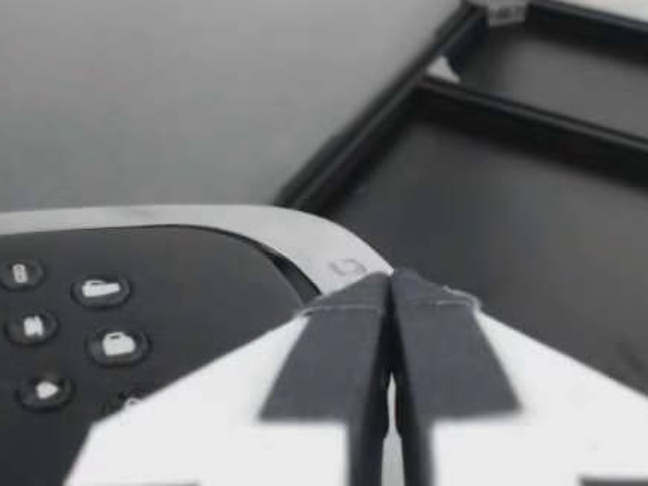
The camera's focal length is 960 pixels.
Tell me if the spot at pixel (368, 17) is farther away than the spot at pixel (12, 30). Reply YES or NO. Answer: YES
what depth is the spot at pixel (579, 405) at
No need to be exact. Answer: 7 centimeters
So how far away from us is the spot at pixel (129, 106) in this picture? No need to be exact. Answer: 48 centimeters
How far back from the lens is the spot at pixel (545, 50)? No need to be exact. Answer: 77 centimeters
In terms of distance from the camera, does the spot at pixel (361, 160) exceed the spot at pixel (96, 48)? Reply YES or NO. Answer: YES
So how far is the spot at pixel (361, 160) from the spot at pixel (129, 106)? No need to be exact. Answer: 22 centimeters
